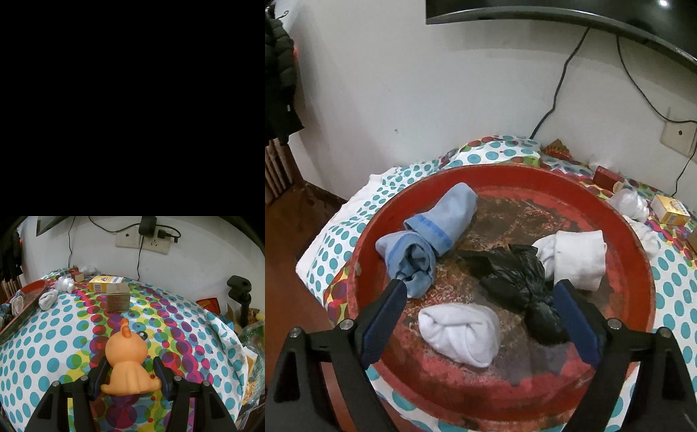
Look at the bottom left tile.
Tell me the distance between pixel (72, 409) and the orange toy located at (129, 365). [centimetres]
9.4 centimetres.
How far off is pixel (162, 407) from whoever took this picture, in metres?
0.093 metres.
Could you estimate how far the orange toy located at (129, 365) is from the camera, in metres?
0.086 metres.
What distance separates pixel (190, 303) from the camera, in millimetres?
259 millimetres.
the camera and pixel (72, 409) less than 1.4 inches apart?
No.
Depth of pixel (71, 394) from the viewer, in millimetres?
60 millimetres.
